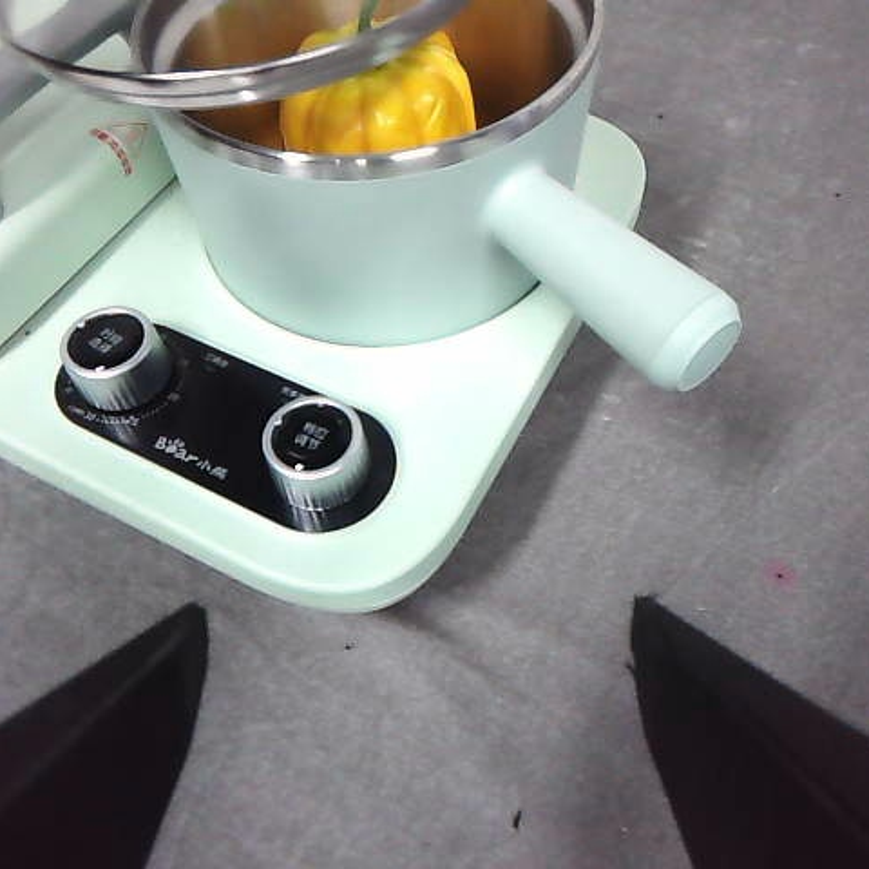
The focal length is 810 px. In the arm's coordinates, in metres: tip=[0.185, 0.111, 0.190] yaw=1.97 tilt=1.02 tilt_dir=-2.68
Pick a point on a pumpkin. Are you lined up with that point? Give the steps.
Pumpkin: at (373, 93)
Where the gripper would land if lowered vertically: (473, 852)
Offset right in the image ≈ -0.022 m
Offset up in the image ≈ 0.235 m
Image right, in the arm's axes = (cos(yaw), sin(yaw)) = (cos(1.97), sin(1.97)) = (-0.389, 0.921)
Image up, in the arm's axes = (-sin(yaw), cos(yaw)) = (-0.921, -0.389)
Move = offset right × image right + offset up × image up = -0.022 × (-0.389, 0.921) + 0.235 × (-0.921, -0.389) = (-0.208, -0.112) m
New position = tip + move = (0.185, 0.111) + (-0.208, -0.112) = (-0.023, -0.001) m
Distance to move = √((-0.208)² + (-0.112)²) = 0.236 m
Lined up (within 0.02 m)? 0.236 ≥ 0.02, so no
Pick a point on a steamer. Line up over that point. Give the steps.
Steamer: at (366, 236)
Where the gripper would land if lowered vertically: (473, 852)
Offset right in the image ≈ -0.023 m
Offset up in the image ≈ 0.154 m
Image right, in the arm's axes = (cos(yaw), sin(yaw)) = (cos(1.97), sin(1.97)) = (-0.389, 0.921)
Image up, in the arm's axes = (-sin(yaw), cos(yaw)) = (-0.921, -0.389)
Move = offset right × image right + offset up × image up = -0.023 × (-0.389, 0.921) + 0.154 × (-0.921, -0.389) = (-0.133, -0.081) m
New position = tip + move = (0.185, 0.111) + (-0.133, -0.081) = (0.052, 0.030) m
Distance to move = √((-0.133)² + (-0.081)²) = 0.156 m
Lined up already (within 0.02 m)? 0.156 ≥ 0.02, so no
